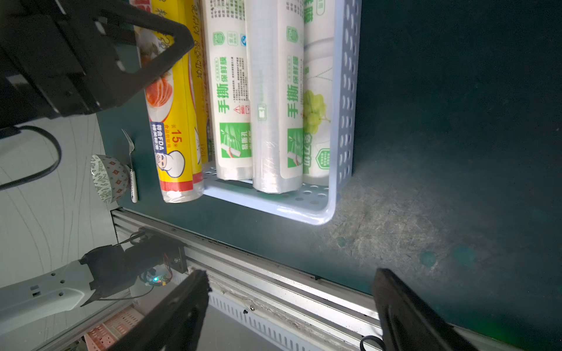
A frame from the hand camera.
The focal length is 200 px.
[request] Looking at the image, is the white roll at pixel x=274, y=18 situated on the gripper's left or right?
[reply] left
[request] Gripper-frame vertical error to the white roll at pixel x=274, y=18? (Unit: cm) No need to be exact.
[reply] Move 12 centimetres up.
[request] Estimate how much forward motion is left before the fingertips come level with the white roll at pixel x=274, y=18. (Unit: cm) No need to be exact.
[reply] Estimated 11 centimetres.
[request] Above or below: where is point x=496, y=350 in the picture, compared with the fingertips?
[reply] Point x=496, y=350 appears below the fingertips in the picture.
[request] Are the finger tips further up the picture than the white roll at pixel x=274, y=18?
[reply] No.
